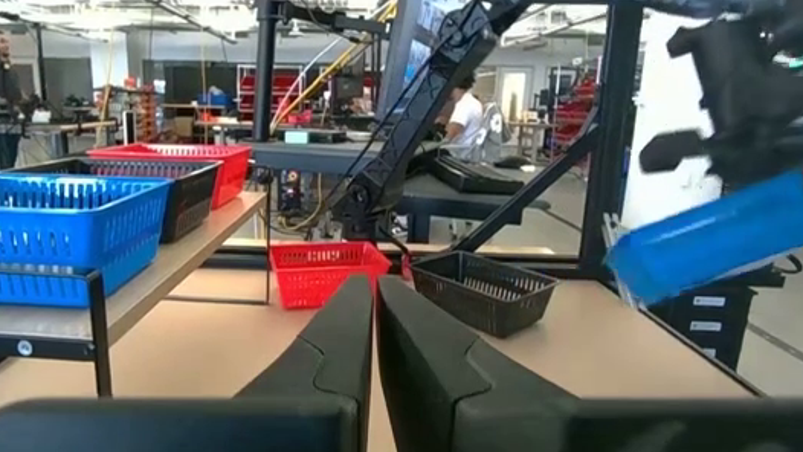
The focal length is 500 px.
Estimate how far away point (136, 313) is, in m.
0.29
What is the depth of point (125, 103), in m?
3.88
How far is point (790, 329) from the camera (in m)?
2.16
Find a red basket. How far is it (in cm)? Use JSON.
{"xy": [303, 274], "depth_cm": 63.5}
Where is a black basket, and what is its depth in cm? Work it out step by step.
Location: (510, 306)
Opposite edges: (413, 273), (543, 313)
Apparent size = sqrt((543 - 413)**2 + (313 - 273)**2) = 136 px
Real size ~ 16.3 cm
Depth = focal length * real size / apparent size = 500 * 16.3 / 136 = 59.9 cm
